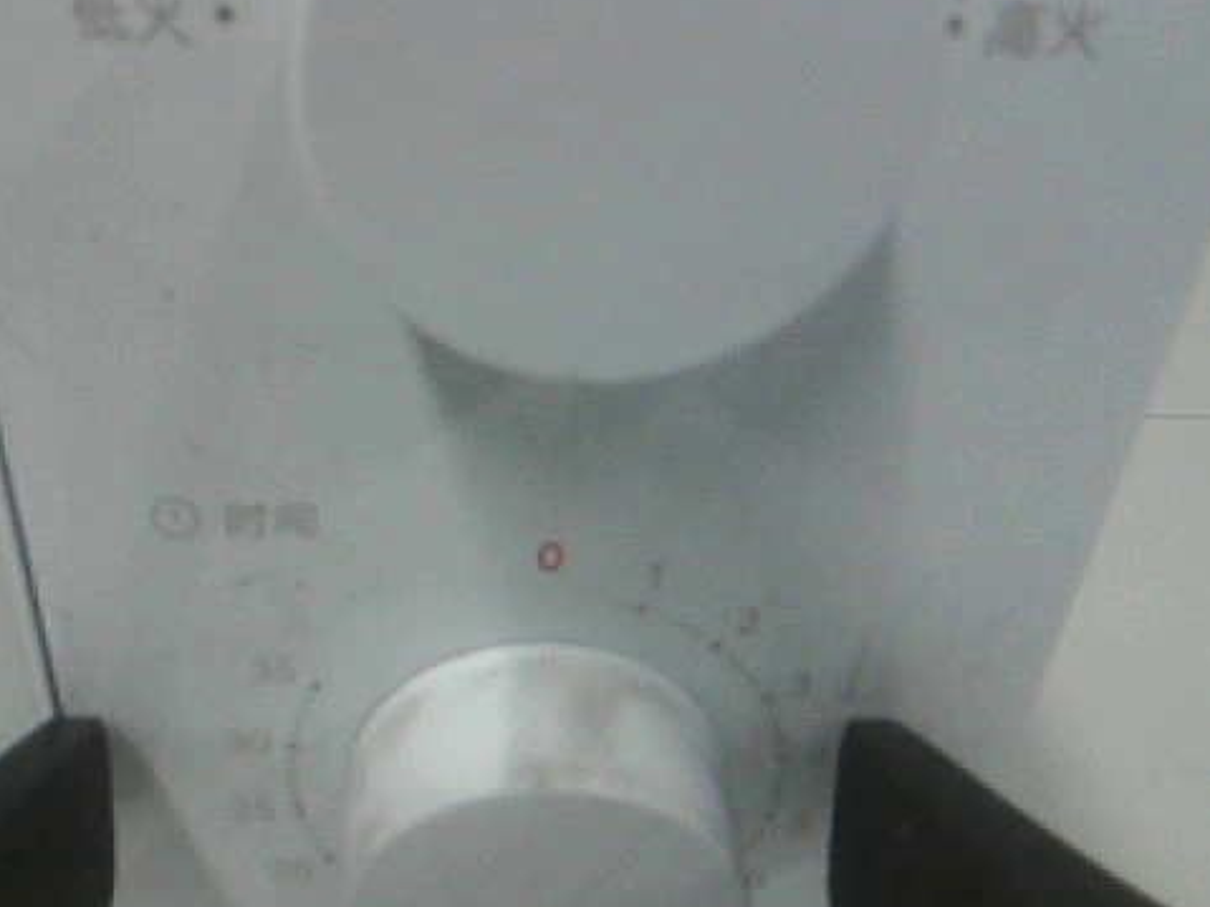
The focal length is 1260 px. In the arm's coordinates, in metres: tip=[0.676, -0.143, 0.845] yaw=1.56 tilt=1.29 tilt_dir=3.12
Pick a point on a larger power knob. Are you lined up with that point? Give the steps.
Larger power knob: at (617, 132)
Spot straight below the gripper: (478, 806)
Error right in the picture ≈ 0.004 m
Error up in the picture ≈ -0.008 m, ignoring height (the point only appears above the landing spot because of the viewpoint)
Picture right, in the arm's axes = (cos(yaw), sin(yaw)) = (cos(1.56), sin(1.56)) = (0.011, 1.000)
Picture up, in the arm's axes = (-sin(yaw), cos(yaw)) = (-1.000, 0.011)
Move = error right * picture right + error up * picture up = 0.004 * (0.011, 1.000) + (-0.008) * (-1.000, 0.011) = (0.008, 0.004) m
Goal = tip + move = (0.676, -0.143) + (0.008, 0.004) = (0.684, -0.139) m
Length of the move = sqrt(0.008^2 + 0.004^2) = 0.009 m
Lined up (within 0.02 m)? 0.009 < 0.02, so yes
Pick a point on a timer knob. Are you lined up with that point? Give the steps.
Timer knob: at (529, 832)
Spot straight below the gripper: (478, 806)
Error right in the picture ≈ 0.004 m
Error up in the picture ≈ -0.010 m
Picture right, in the arm's axes = (cos(yaw), sin(yaw)) = (cos(1.56), sin(1.56)) = (0.011, 1.000)
Picture up, in the arm's axes = (-sin(yaw), cos(yaw)) = (-1.000, 0.011)
Move = error right * picture right + error up * picture up = 0.004 * (0.011, 1.000) + (-0.010) * (-1.000, 0.011) = (0.010, 0.004) m
Goal = tip + move = (0.676, -0.143) + (0.010, 0.004) = (0.686, -0.139) m
Length of the move = sqrt(0.010^2 + 0.004^2) = 0.011 m
Lined up (within 0.02 m)? 0.011 < 0.02, so yes
